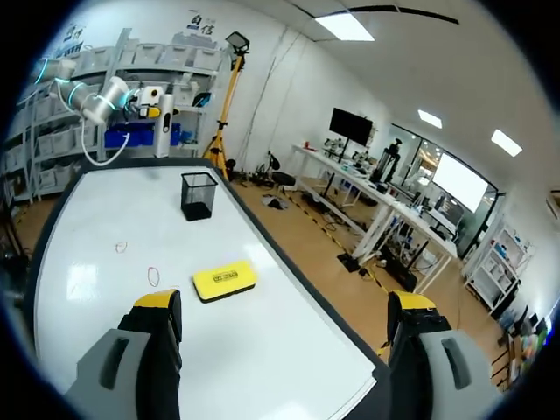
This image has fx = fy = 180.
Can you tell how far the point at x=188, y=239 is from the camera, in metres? about 0.364 metres
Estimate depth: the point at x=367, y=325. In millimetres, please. about 1148 millimetres
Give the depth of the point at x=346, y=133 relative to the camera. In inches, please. about 88.7 inches
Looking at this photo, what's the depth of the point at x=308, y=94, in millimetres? about 2663 millimetres
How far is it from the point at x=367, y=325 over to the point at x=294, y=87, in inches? about 126.5 inches
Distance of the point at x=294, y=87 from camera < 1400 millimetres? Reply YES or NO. NO
